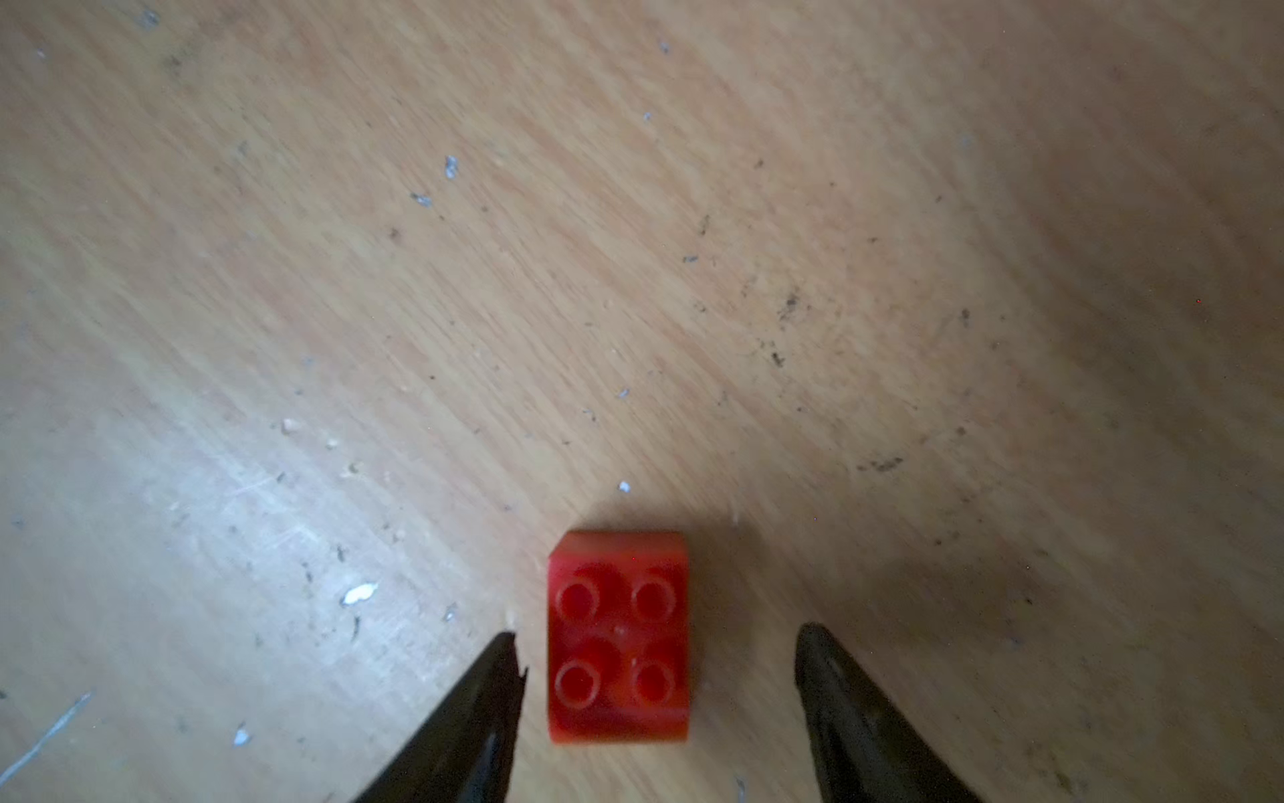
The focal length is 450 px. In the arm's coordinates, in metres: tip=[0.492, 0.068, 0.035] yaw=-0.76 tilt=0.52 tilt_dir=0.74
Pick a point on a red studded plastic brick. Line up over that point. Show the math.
Red studded plastic brick: pixel (617, 575)
Going straight down, the gripper lands at: (649, 648)
Error right in the image ≈ -0.007 m
Error up in the image ≈ 0.014 m
Image right, in the arm's axes = (cos(yaw), sin(yaw)) = (cos(-0.76), sin(-0.76)) = (0.725, -0.689)
Image up, in the arm's axes = (-sin(yaw), cos(yaw)) = (0.689, 0.725)
Move = error right × image right + error up × image up = -0.007 × (0.725, -0.689) + 0.014 × (0.689, 0.725) = (0.005, 0.015) m
Goal = tip + move = (0.492, 0.068) + (0.005, 0.015) = (0.497, 0.083) m
Length of the move = √(0.005² + 0.015²) = 0.016 m
Lined up to begin with (within 0.02 m)? 0.016 < 0.02, so yes
